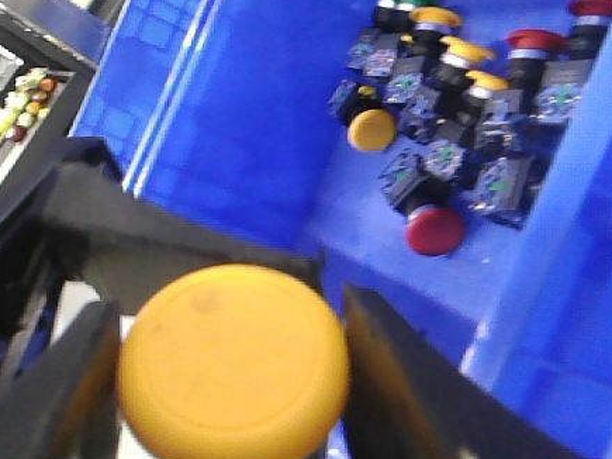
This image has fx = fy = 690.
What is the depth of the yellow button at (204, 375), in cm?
9.6
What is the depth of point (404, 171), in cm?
49.1
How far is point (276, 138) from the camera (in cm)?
62.1
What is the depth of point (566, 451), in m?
0.071
